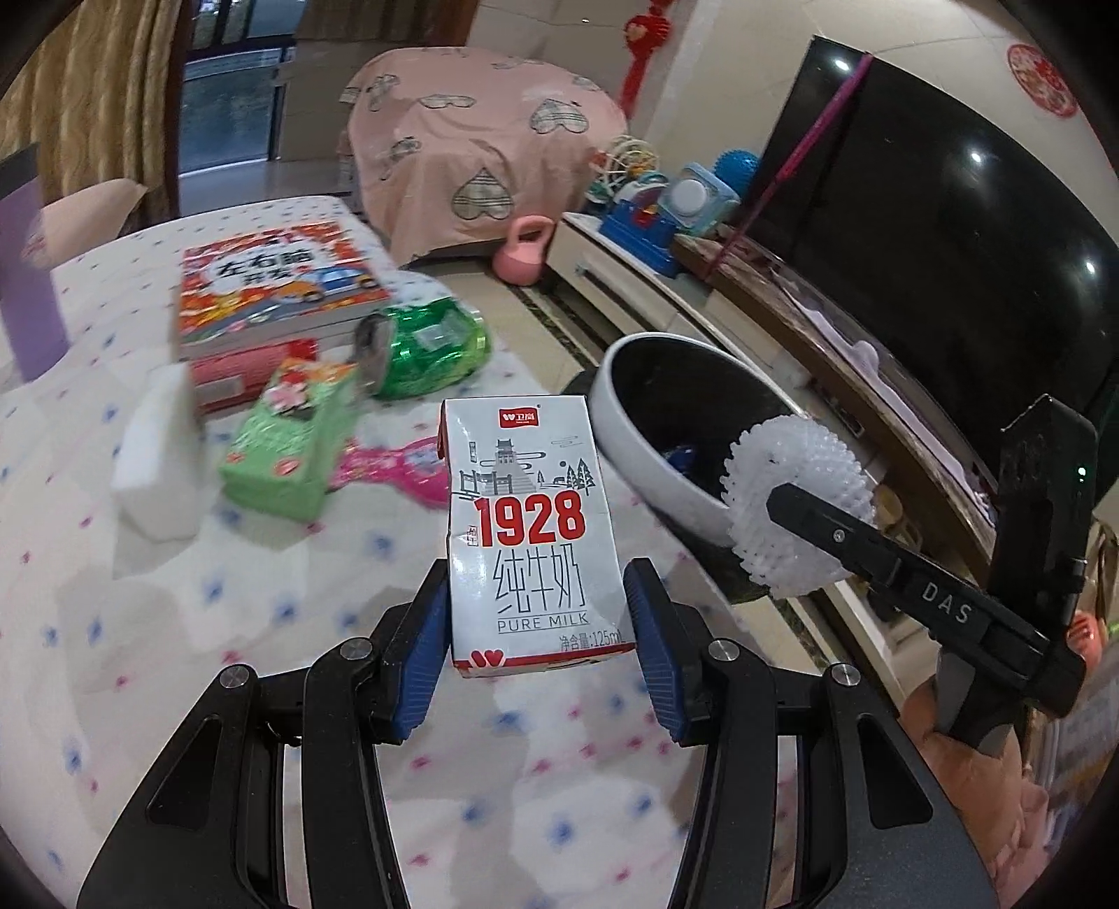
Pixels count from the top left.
3D dist the pink kettlebell at pixel (518, 263) to the carton at pixel (538, 598)	147.6 centimeters.
the carton at pixel (538, 598) - width	4.4 centimeters.
camera-nearest of the pink kettlebell at pixel (518, 263) and the carton at pixel (538, 598)	The carton.
